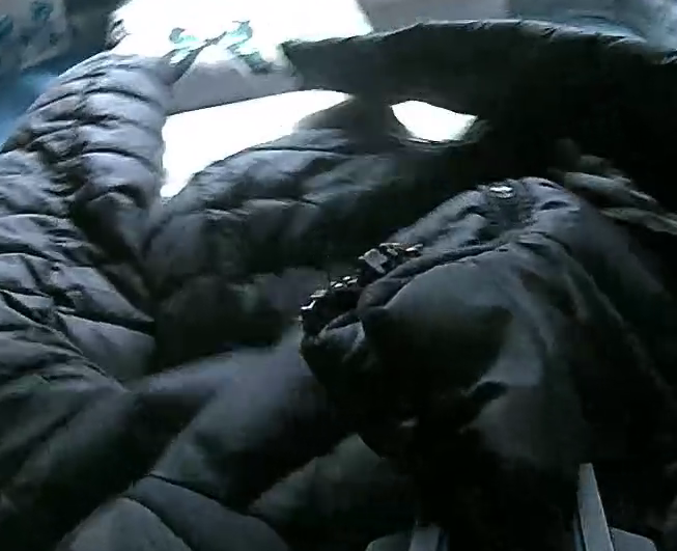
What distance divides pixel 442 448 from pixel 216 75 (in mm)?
1092

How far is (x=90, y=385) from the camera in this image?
23.2cm

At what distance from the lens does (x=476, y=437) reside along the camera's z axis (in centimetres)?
10.8

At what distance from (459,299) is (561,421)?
3.0cm

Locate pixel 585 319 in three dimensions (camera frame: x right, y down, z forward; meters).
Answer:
(0.051, 0.009, 0.125)

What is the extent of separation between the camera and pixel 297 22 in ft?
4.014

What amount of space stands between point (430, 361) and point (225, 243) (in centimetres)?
20.8

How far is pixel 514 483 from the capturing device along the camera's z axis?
10.3 centimetres

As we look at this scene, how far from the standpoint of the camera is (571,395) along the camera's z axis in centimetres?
11.7

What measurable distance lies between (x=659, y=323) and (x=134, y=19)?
1419mm

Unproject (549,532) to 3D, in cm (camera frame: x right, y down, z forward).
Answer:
(3.6, 4.6, 10.2)

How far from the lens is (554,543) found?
10.2 cm

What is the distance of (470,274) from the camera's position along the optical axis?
0.126 meters

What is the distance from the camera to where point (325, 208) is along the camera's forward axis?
1.046ft

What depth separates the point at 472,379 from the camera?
0.379 ft

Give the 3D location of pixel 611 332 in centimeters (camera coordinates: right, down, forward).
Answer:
(5.7, 1.2, 12.6)

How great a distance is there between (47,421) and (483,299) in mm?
174
